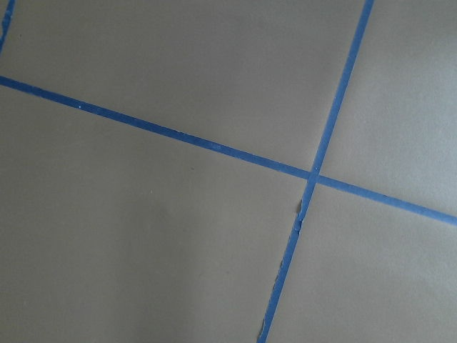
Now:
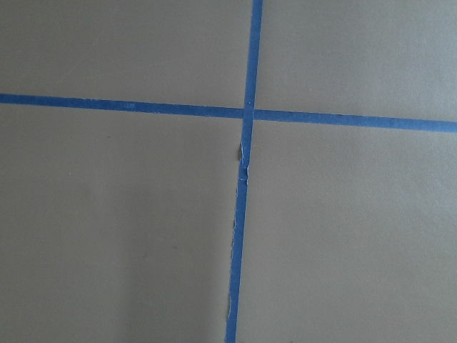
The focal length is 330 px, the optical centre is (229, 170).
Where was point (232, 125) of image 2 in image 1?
[298, 183]
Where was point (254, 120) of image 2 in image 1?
[317, 183]
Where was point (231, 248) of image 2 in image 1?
[274, 283]
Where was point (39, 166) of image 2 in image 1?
[125, 179]
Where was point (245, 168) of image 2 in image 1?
[301, 220]
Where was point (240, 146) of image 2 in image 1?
[301, 202]
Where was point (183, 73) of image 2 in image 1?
[268, 130]
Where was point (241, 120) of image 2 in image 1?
[306, 181]
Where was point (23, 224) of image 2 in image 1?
[100, 226]
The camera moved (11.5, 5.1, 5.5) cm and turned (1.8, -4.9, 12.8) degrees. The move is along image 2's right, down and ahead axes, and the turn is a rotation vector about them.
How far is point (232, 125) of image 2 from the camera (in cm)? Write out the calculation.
Same point in image 1: (298, 183)
Lens distortion: small
Without the rotation = (298, 183) rotated by (-1.8, 4.9, -12.8) degrees = (330, 175)
Disparity in x = 330 - 232 = 98 px
Pixels from centre = 330 - 229 = 101 px
Depth = (focal length * move right - pixels from centre * move ahead) / disparity = (330 * 11.5 - 101 * 5.5) / 98 = (3795 - 555.5) / 98 = 3239.5 / 98 = 33.1 cm
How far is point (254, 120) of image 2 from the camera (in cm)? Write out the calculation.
Same point in image 1: (317, 183)
Lens distortion: small
Without the rotation = (317, 183) rotated by (-1.8, 4.9, -12.8) degrees = (350, 170)
Disparity in x = 350 - 254 = 96 px
Pixels from centre = 350 - 229 = 121 px
Depth = (focal length * move right - pixels from centre * move ahead) / disparity = (330 * 11.5 - 121 * 5.5) / 96 = (3795 - 665.5) / 96 = 3129.5 / 96 = 32.6 cm
